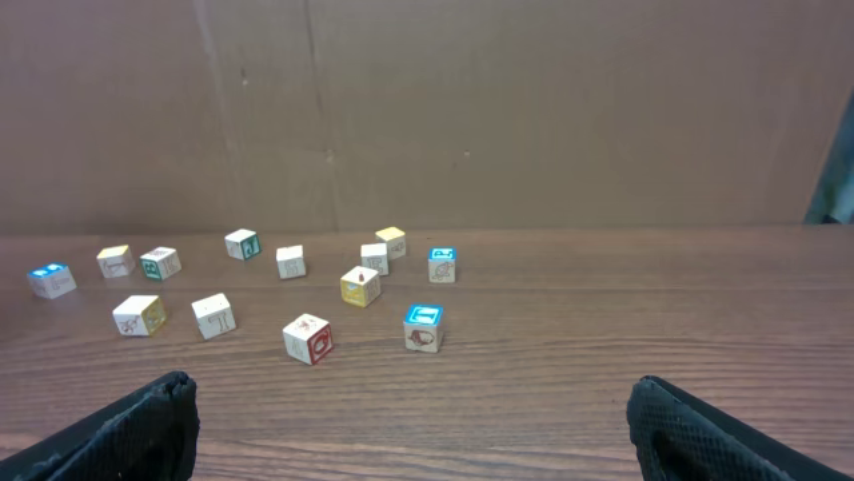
Can you estimate how wide the bee cube seen at <422, 322> actually is?
=> 1.3 in wide.
Of the wooden cube seen at <307, 334> and the green-faced cube seen at <242, 241>, which one is farther from the camera?
=> The green-faced cube is further.
What's the actual width across the wooden cube seen at <307, 334>?
=> Best guess: 1.8 in.
Find the distance between the pale cube seen at <211, 309> and the camera.
=> Estimated at 16.7 in.
